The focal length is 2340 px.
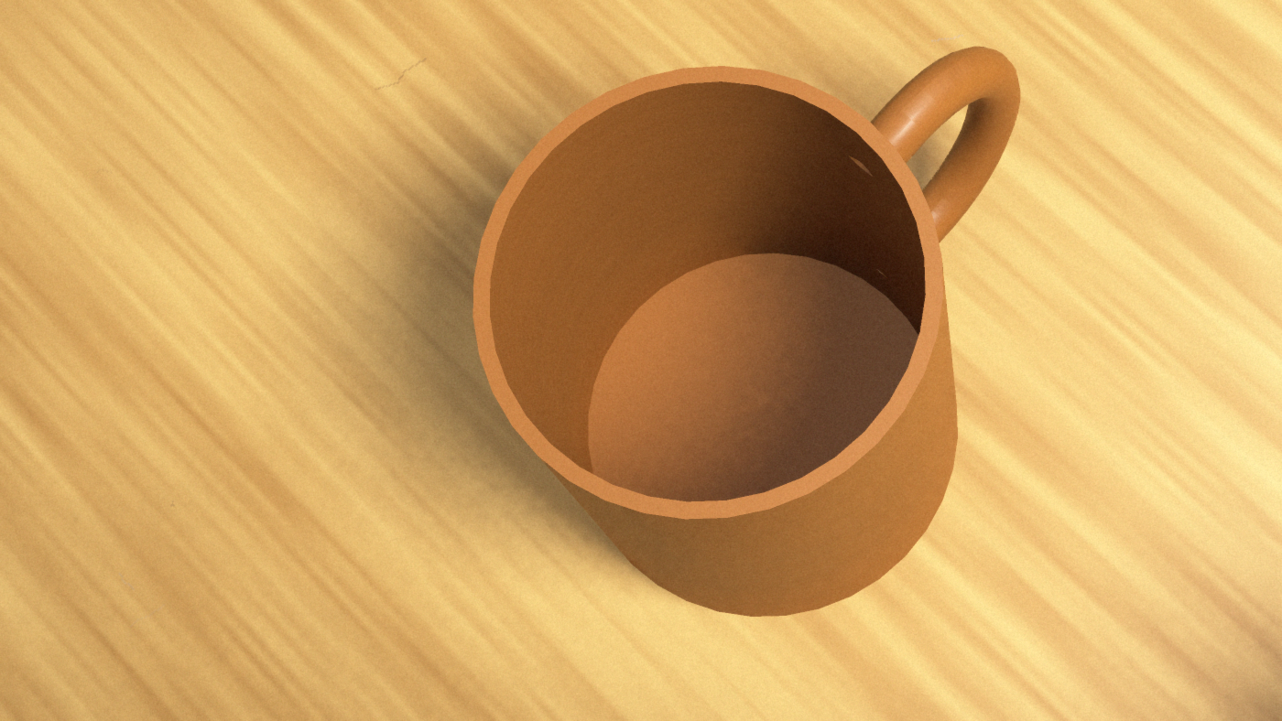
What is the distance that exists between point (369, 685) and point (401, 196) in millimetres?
111

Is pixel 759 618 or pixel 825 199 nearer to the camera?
pixel 825 199

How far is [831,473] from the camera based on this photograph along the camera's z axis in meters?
0.394

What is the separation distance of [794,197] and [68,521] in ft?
0.595

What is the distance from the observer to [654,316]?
20.11 inches

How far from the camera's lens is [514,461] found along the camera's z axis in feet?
1.677

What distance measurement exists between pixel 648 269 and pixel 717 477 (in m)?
0.047

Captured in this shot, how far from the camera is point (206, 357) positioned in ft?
1.735

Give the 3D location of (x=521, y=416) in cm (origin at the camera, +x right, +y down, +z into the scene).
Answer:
(-2.1, 1.0, 40.5)

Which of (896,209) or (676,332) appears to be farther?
(676,332)

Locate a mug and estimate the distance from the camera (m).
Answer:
[742,321], 0.507 m

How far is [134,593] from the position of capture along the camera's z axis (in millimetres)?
516

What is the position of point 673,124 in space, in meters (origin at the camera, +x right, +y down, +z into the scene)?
(0.006, -0.044, 0.434)

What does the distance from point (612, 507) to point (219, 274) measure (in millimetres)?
165

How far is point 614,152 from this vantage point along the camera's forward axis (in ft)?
1.430

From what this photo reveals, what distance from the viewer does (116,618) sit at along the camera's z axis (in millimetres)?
516

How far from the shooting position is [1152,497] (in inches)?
19.20

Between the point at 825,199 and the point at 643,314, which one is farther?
the point at 643,314
